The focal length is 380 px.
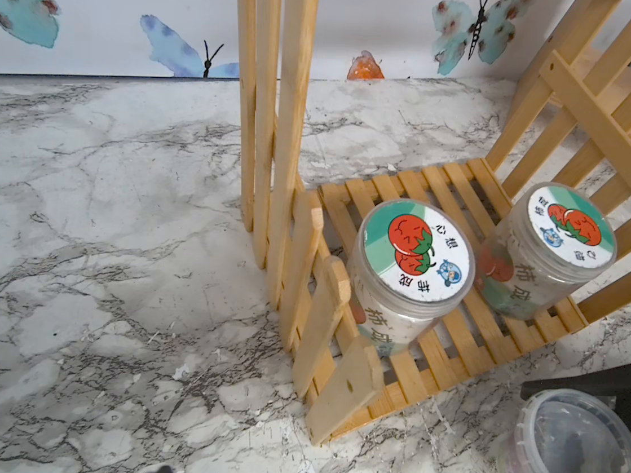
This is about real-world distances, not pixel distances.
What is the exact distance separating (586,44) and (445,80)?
24.4 cm

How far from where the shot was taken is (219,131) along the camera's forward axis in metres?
0.426

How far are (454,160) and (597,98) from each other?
0.171m

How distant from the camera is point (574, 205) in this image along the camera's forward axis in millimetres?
295

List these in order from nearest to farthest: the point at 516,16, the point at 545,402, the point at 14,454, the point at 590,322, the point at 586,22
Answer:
the point at 545,402 < the point at 14,454 < the point at 586,22 < the point at 590,322 < the point at 516,16

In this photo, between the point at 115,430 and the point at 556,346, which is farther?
the point at 556,346

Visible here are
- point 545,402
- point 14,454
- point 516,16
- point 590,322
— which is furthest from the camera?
point 516,16

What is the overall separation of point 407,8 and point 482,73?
6.72 inches

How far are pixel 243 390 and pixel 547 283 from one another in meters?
0.249

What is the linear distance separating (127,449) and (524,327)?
0.334m

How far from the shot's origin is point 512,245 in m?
0.294

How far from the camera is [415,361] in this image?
31.6cm

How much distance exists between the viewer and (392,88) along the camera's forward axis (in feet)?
1.707

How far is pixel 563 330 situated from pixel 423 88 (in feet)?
1.138

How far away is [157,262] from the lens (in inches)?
13.16

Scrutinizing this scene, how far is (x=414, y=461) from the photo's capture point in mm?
275

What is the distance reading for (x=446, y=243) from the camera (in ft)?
0.837

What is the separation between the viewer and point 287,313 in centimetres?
27.3

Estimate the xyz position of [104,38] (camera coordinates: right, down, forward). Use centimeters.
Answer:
(-21.2, -18.6, 43.3)

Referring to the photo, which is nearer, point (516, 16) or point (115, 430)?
point (115, 430)

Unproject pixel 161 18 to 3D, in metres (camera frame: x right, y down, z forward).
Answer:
(-0.155, -0.206, 0.431)

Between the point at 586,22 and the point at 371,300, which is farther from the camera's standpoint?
the point at 586,22

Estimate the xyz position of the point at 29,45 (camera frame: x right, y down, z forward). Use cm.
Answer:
(-27.8, -17.2, 42.3)
